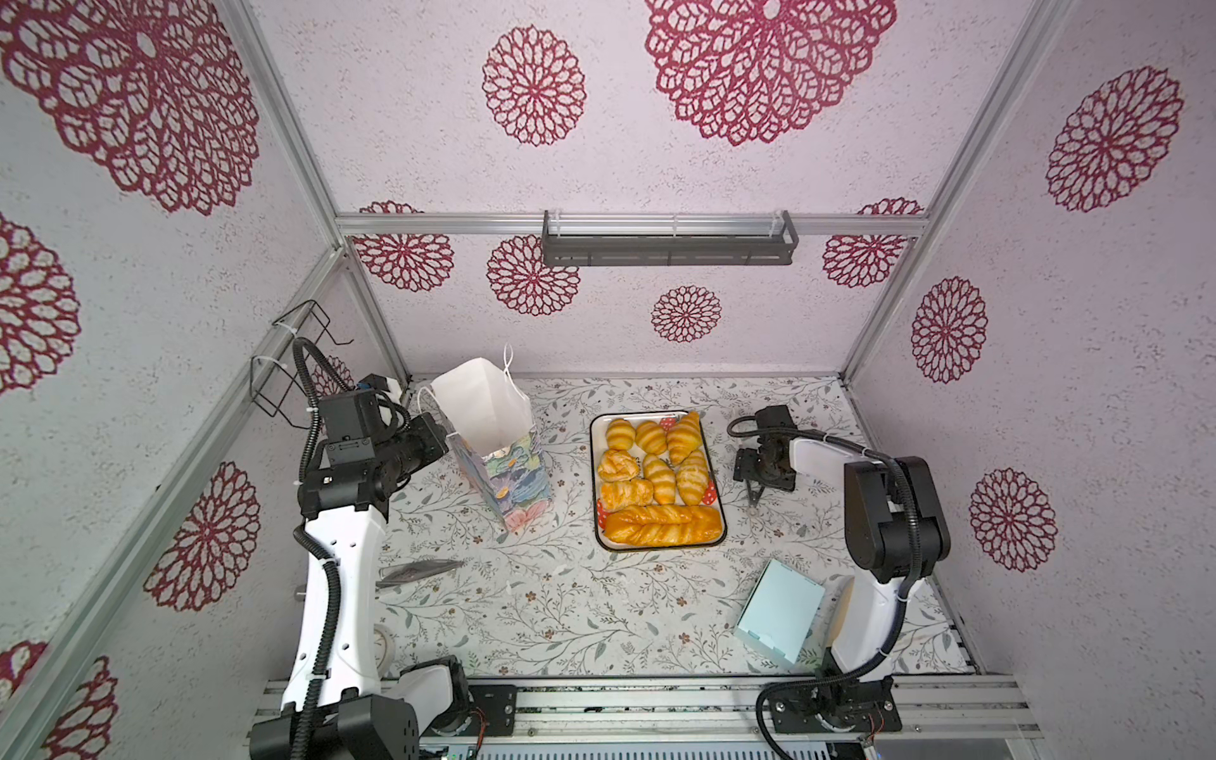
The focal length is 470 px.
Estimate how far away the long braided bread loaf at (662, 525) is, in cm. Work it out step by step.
Edge pixels: (603, 525), (722, 525)
Physical size ≈ 23.4 cm
Size in the image = 722 - 603 = 119 px
Distance = focal length × physical size / size in the image = 470 × 23.4 / 119 = 92.4 cm
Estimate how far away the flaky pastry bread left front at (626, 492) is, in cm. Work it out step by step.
Edge pixels: (598, 497), (654, 488)
Physical size ≈ 11.6 cm
Size in the image = √((654 - 598)² + (497 - 488)²) = 57 px
Distance = focal length × physical size / size in the image = 470 × 11.6 / 57 = 95.6 cm
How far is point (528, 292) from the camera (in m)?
1.09
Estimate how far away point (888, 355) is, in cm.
113.8
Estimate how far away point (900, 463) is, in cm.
58.3
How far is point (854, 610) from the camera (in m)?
0.62
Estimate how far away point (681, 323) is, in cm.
117.6
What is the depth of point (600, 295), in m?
1.10
